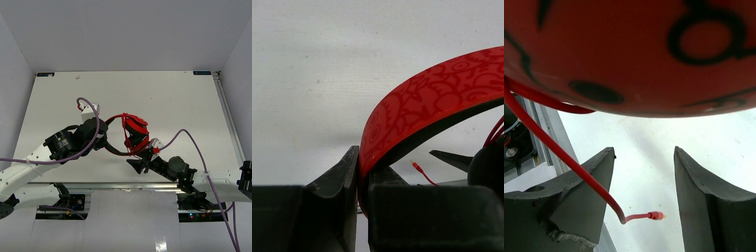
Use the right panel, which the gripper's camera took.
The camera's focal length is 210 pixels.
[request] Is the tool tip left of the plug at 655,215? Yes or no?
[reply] yes
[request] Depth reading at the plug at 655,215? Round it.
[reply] 10 inches
